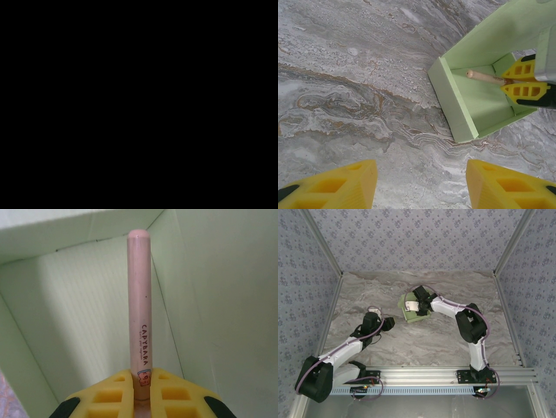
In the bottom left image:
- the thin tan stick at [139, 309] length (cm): 7.7
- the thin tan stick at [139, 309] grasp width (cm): 1.0
